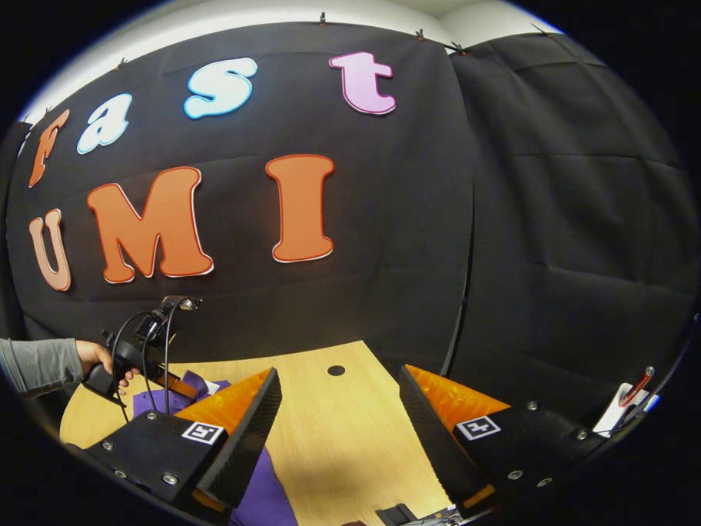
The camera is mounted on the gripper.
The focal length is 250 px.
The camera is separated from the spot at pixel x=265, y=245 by 592 mm.
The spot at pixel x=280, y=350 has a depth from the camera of 756 mm.
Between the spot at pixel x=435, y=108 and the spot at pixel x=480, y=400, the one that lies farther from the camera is the spot at pixel x=435, y=108.
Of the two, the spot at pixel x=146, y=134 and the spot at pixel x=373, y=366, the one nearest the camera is the spot at pixel x=146, y=134.
